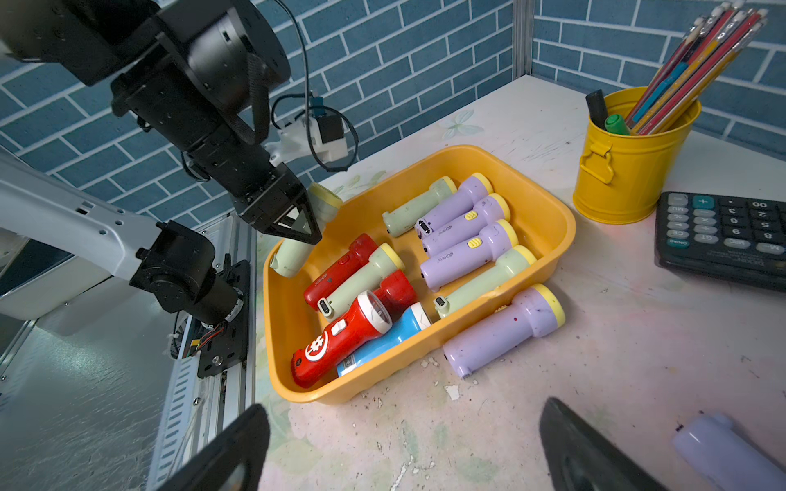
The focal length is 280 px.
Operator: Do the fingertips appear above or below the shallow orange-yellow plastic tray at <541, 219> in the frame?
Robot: below
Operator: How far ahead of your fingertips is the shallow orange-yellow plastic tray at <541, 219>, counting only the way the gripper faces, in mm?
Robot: approximately 254 mm
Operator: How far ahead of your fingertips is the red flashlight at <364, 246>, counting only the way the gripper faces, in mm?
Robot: approximately 289 mm
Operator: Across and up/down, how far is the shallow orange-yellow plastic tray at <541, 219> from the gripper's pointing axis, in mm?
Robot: 172 mm to the right / 25 mm down
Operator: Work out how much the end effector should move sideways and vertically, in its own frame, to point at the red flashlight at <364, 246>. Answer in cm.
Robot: 4.7 cm to the left / 7.6 cm down
